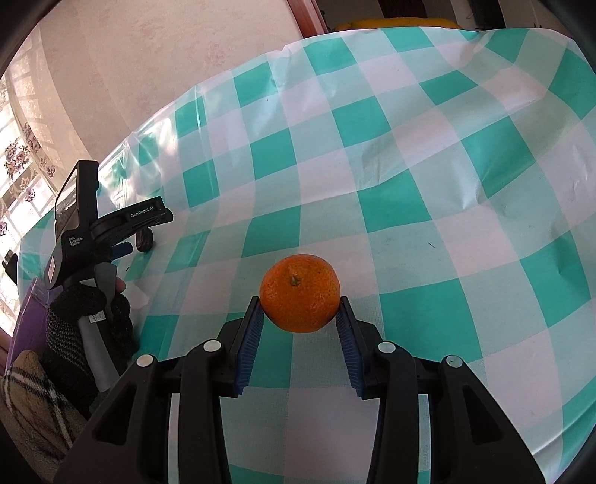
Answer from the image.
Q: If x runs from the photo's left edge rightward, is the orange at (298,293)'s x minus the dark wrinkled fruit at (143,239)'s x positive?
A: Yes
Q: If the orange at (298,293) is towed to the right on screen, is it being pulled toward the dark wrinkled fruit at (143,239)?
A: No
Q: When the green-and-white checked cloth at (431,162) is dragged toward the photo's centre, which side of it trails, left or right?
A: Right
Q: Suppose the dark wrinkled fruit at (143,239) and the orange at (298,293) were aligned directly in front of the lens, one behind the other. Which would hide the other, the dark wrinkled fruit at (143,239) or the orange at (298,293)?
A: The orange
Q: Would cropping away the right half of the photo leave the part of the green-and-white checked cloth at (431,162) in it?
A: No
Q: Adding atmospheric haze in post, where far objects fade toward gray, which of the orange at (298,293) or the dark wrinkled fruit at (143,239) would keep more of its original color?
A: The orange
